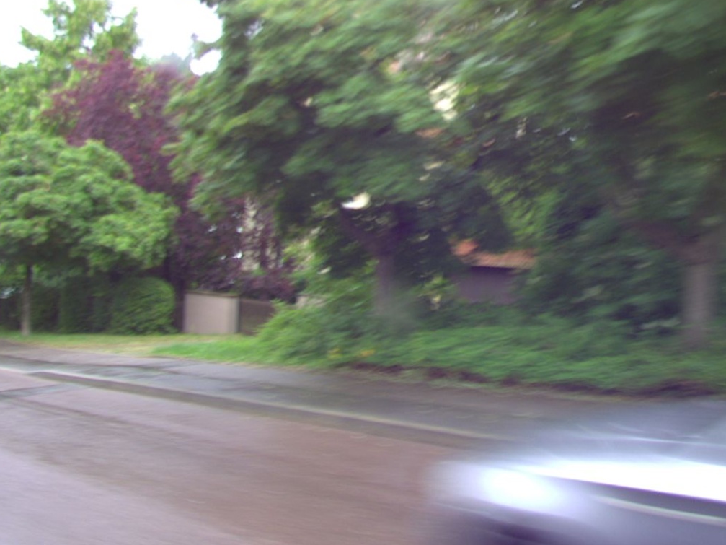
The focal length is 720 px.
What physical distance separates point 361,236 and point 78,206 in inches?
403

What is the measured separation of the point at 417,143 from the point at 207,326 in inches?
390

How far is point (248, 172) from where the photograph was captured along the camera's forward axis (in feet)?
33.7

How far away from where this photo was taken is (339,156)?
910cm

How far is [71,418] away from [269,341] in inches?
360

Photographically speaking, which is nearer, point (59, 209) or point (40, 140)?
point (59, 209)

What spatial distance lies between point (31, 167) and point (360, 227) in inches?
475

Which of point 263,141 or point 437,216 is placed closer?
point 263,141

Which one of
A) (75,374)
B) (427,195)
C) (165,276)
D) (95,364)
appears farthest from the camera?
(165,276)

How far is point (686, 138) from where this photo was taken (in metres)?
5.94

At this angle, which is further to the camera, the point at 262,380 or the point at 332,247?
the point at 332,247

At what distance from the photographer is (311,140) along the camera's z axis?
8.88m

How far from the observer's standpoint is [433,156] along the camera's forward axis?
1137 centimetres

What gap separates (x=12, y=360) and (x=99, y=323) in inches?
203

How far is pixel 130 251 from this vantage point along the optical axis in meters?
19.9

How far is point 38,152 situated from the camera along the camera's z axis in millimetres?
20739

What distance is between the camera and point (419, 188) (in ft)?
37.0

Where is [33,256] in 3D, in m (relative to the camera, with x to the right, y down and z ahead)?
(-8.63, -0.41, 20.59)

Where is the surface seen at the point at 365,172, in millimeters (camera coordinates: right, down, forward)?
(56, -1194, 8961)

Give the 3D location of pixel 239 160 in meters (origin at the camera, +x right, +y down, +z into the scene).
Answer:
(-1.65, -1.50, 10.27)

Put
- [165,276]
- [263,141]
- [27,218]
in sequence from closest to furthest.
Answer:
[263,141], [27,218], [165,276]

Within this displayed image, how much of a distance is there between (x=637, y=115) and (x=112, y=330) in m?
18.0

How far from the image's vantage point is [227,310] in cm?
1999
